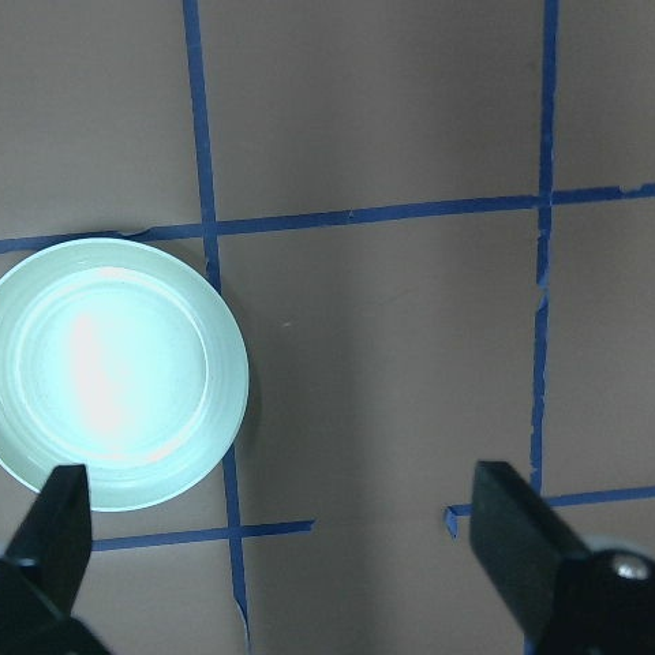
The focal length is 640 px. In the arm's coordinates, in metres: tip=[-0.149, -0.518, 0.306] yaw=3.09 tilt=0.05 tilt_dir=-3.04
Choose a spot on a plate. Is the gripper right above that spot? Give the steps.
Plate: pixel (105, 362)
Spot straight below the gripper: (236, 295)
Gap right in the image ≈ -0.096 m
Gap up in the image ≈ -0.047 m
Image right, in the arm's axes = (cos(yaw), sin(yaw)) = (cos(3.09), sin(3.09)) = (-0.999, 0.052)
Image up, in the arm's axes = (-sin(yaw), cos(yaw)) = (-0.052, -0.999)
Move = gap right * image right + gap up * image up = -0.096 * (-0.999, 0.052) + (-0.047) * (-0.052, -0.999) = (0.098, 0.042) m
Target = tip + move = (-0.149, -0.518) + (0.098, 0.042) = (-0.051, -0.476) m
Length of the move = sqrt(0.098^2 + 0.042^2) = 0.107 m
Lined up (within 0.02 m)? 0.107 >= 0.02, so no
